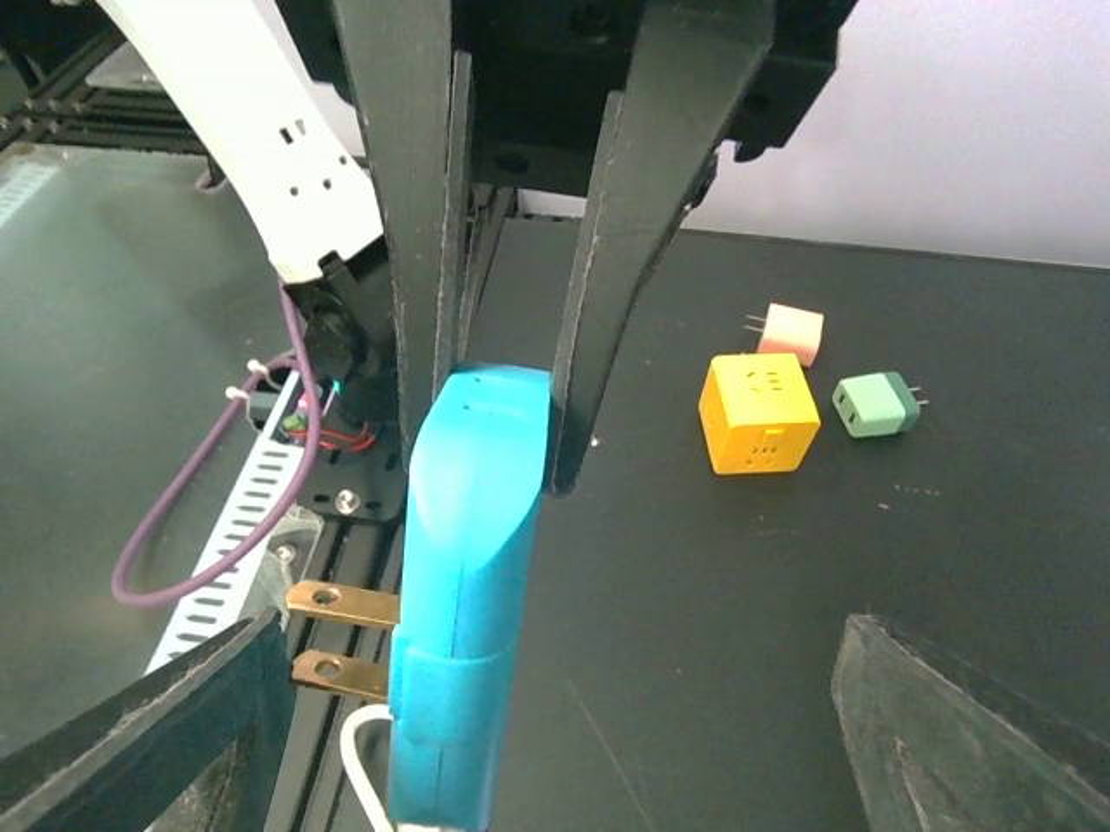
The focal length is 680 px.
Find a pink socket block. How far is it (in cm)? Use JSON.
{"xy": [791, 330], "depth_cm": 52.3}
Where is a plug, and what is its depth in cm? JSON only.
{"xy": [876, 406], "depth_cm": 47.6}
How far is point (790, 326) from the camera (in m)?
0.525
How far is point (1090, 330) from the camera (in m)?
0.560
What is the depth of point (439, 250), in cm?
10.5
